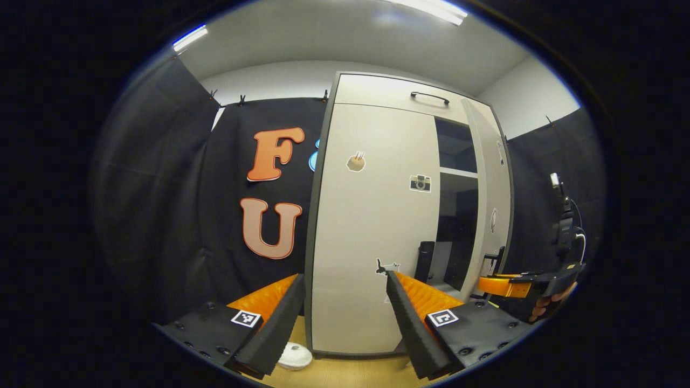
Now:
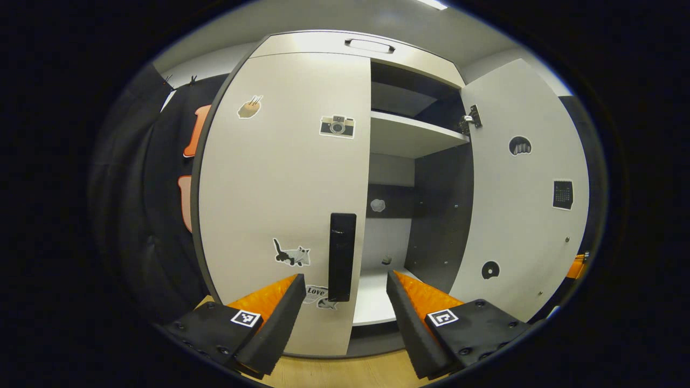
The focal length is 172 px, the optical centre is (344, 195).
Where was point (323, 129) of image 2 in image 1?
[412, 186]
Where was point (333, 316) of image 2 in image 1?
hidden
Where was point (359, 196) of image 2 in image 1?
[433, 234]
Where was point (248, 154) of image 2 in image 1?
[361, 201]
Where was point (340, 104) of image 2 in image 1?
[420, 164]
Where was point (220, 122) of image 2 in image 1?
[332, 171]
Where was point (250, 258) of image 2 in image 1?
[356, 273]
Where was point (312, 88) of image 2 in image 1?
[400, 150]
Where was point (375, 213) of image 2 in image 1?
hidden
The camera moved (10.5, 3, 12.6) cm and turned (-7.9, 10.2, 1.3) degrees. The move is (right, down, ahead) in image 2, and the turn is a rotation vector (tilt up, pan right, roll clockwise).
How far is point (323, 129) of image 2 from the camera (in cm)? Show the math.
Same point in image 1: (412, 186)
Lens distortion: too large to triangulate
Estimated depth ≈ 21.8 cm
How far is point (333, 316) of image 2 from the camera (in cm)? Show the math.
Same point in image 1: hidden, so can't triangulate
Estimated depth ≈ 22.9 cm
